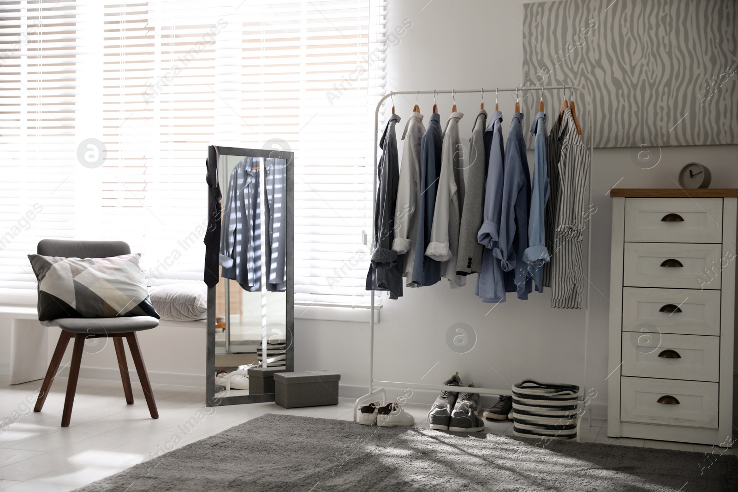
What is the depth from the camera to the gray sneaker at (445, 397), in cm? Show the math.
Edge pixels: (456, 372), (438, 429)
Physical size parallel to the image plane ≈ 28.0 cm
Size in the image = √((456 - 438)² + (429 - 372)²) = 60 px
Focal length ≈ 630 px
Depth = focal length · physical size / size in the image = 630 · 28.0 / 60 = 294.0 cm
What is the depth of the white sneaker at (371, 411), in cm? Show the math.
Edge pixels: (370, 403), (370, 425)
Physical size parallel to the image plane ≈ 10.1 cm
Size in the image = 425 - 403 = 22 px
Depth = focal length · physical size / size in the image = 630 · 10.1 / 22 = 289.2 cm
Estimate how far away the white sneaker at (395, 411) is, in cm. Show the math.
Edge pixels: (376, 419), (414, 419)
Physical size parallel to the image plane ≈ 17.0 cm
Size in the image = 414 - 376 = 38 px
Depth = focal length · physical size / size in the image = 630 · 17.0 / 38 = 281.8 cm
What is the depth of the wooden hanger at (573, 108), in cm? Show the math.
Edge pixels: (571, 89), (581, 135)
Physical size parallel to the image plane ≈ 20.8 cm
Size in the image = √((581 - 571)² + (135 - 89)²) = 47 px
Depth = focal length · physical size / size in the image = 630 · 20.8 / 47 = 278.8 cm
